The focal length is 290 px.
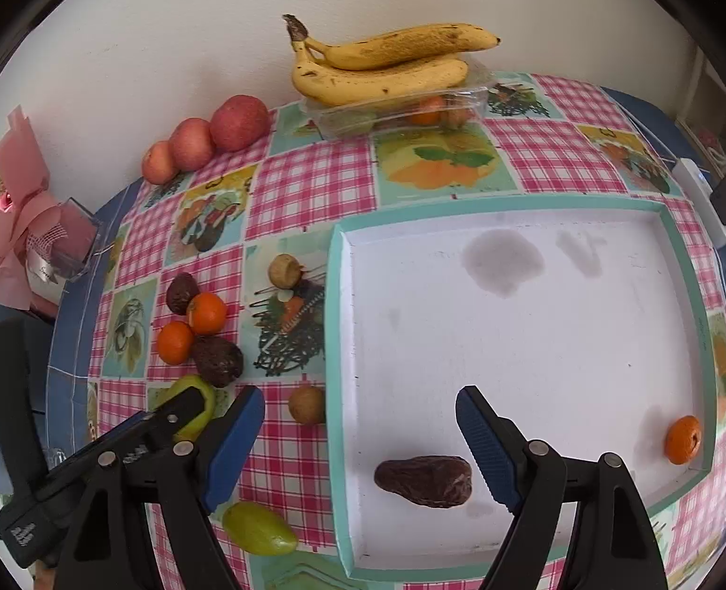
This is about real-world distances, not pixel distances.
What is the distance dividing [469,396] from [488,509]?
0.10 meters

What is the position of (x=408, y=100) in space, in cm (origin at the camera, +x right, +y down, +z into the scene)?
(3.9, -16.8, 20.6)

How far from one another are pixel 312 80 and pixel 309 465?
31.0 centimetres

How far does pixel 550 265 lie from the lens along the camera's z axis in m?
0.17

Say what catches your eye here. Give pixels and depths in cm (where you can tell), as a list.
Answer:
- small orange (683, 439)
- teal-rimmed white tray (336, 319): 17.1 cm
- dark wrinkled fruit (423, 480): 12.4 cm
- clear vase (44, 243)

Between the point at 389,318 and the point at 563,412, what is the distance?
13.2 cm

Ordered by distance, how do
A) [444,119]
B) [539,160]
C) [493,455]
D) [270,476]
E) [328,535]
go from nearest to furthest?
1. [493,455]
2. [328,535]
3. [270,476]
4. [539,160]
5. [444,119]

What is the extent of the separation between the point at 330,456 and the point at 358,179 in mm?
213

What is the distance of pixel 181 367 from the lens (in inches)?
8.62

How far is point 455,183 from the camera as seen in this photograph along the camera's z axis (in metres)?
0.21

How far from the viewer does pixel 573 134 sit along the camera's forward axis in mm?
217

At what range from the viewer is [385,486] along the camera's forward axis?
0.447ft

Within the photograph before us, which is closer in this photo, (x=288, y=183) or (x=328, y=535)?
(x=328, y=535)

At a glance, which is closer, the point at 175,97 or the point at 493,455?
the point at 493,455

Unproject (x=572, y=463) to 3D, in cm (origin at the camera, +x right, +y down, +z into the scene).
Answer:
(6.4, 5.0, 5.9)

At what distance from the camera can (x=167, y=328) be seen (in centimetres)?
19.8

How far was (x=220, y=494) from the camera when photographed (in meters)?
0.06

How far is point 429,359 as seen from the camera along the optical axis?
6.77 inches
